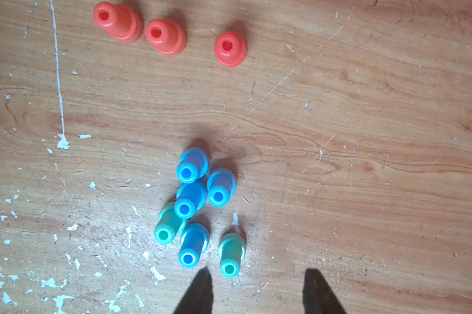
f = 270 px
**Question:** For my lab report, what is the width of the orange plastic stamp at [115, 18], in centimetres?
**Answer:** 2.5 centimetres.

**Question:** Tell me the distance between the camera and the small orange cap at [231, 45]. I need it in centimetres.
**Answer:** 20.4 centimetres.

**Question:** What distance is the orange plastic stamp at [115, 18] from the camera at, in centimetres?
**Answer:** 19.4 centimetres.

